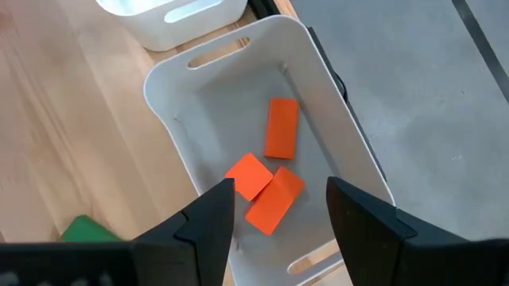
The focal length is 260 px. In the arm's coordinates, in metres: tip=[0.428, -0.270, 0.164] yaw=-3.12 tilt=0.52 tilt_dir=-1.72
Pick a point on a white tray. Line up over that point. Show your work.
White tray: at (207, 99)
Going straight down, the gripper lands at: (259, 185)
Offset right in the image ≈ -0.049 m
Offset up in the image ≈ 0.089 m
Image right, in the arm's axes = (cos(yaw), sin(yaw)) = (cos(-3.12), sin(-3.12)) = (-1.000, -0.022)
Image up, in the arm's axes = (-sin(yaw), cos(yaw)) = (0.022, -1.000)
Move = offset right × image right + offset up × image up = -0.049 × (-1.000, -0.022) + 0.089 × (0.022, -1.000) = (0.051, -0.088) m
Goal = tip + move = (0.428, -0.270) + (0.051, -0.088) = (0.479, -0.358) m
Length of the move = √(0.051² + (-0.088)²) = 0.102 m
Lined up to begin with (within 0.02 m)? 0.102 ≥ 0.02, so no
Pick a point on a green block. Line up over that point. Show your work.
Green block: at (85, 230)
Going straight down, the gripper lands at: (259, 185)
Offset right in the image ≈ -0.159 m
Offset up in the image ≈ -0.044 m
Image right, in the arm's axes = (cos(yaw), sin(yaw)) = (cos(-3.12), sin(-3.12)) = (-1.000, -0.022)
Image up, in the arm's axes = (-sin(yaw), cos(yaw)) = (0.022, -1.000)
Move = offset right × image right + offset up × image up = -0.159 × (-1.000, -0.022) + (-0.044) × (0.022, -1.000) = (0.158, 0.047) m
Goal = tip + move = (0.428, -0.270) + (0.158, 0.047) = (0.586, -0.223) m
Length of the move = √(0.158² + 0.047²) = 0.165 m
Lined up to begin with (within 0.02 m)? 0.165 ≥ 0.02, so no
